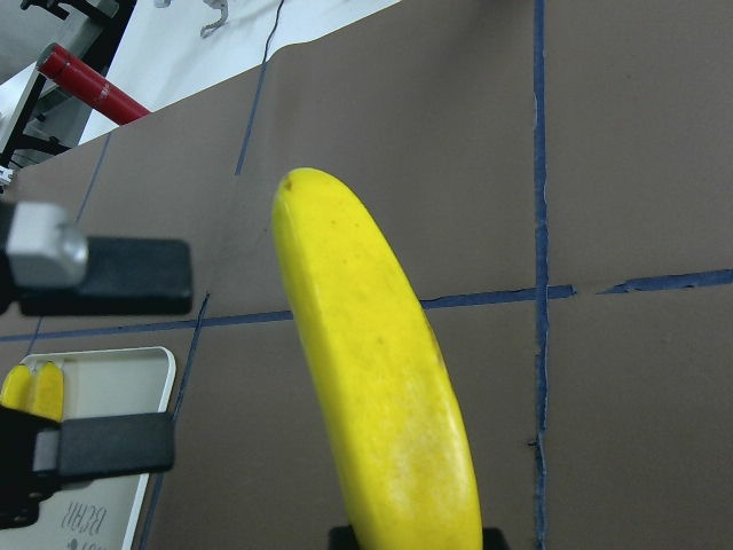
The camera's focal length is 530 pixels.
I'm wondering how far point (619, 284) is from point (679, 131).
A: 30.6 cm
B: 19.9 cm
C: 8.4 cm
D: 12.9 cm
D: 12.9 cm
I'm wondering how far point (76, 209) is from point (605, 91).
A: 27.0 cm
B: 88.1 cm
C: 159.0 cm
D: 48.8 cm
B: 88.1 cm
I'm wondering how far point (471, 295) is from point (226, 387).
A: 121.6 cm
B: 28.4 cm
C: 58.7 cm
B: 28.4 cm
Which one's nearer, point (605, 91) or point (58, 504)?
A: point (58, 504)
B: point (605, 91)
B: point (605, 91)
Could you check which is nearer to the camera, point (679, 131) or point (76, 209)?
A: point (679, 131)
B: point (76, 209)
A: point (679, 131)
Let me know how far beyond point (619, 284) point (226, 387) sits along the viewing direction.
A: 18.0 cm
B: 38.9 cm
A: 18.0 cm
